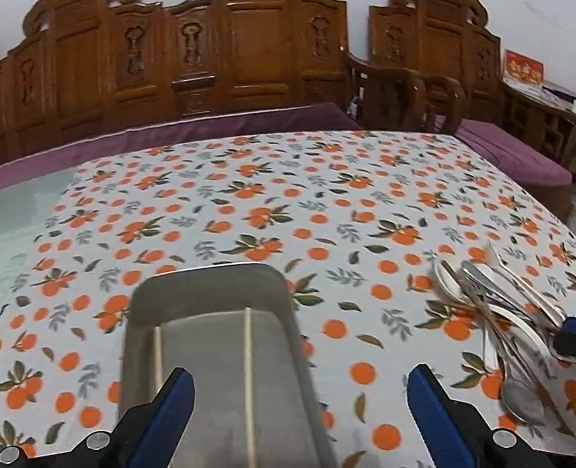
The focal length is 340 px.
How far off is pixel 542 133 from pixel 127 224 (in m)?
1.523

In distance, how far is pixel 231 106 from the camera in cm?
121.2

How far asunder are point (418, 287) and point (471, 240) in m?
0.136

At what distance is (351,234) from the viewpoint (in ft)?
1.311

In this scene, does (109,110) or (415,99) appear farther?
(109,110)

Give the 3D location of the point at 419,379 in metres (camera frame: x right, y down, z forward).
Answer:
(0.045, 0.048, 0.101)

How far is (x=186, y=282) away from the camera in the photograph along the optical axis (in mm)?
268

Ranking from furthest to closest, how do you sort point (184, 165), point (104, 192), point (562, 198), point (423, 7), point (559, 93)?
point (559, 93) > point (423, 7) > point (562, 198) > point (184, 165) > point (104, 192)

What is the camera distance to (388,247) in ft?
1.238

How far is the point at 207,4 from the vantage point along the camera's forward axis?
1.055m

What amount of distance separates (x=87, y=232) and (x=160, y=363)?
0.839 feet

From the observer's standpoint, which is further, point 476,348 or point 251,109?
point 251,109

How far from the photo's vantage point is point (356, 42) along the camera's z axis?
49.23 inches

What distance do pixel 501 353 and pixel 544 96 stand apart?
1.777 m

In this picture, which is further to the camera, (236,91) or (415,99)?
(236,91)

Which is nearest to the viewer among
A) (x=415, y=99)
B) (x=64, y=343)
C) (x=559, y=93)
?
(x=64, y=343)

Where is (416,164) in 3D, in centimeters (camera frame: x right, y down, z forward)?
(23.1, -13.1, 58.2)

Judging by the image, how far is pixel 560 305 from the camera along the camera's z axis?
0.993 ft

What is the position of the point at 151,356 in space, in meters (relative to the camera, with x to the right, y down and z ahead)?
(-0.112, 0.096, 0.247)

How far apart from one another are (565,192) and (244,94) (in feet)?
4.193

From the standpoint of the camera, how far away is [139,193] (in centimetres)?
48.5

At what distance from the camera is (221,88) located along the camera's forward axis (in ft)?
3.884

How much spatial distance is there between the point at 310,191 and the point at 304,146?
178 mm
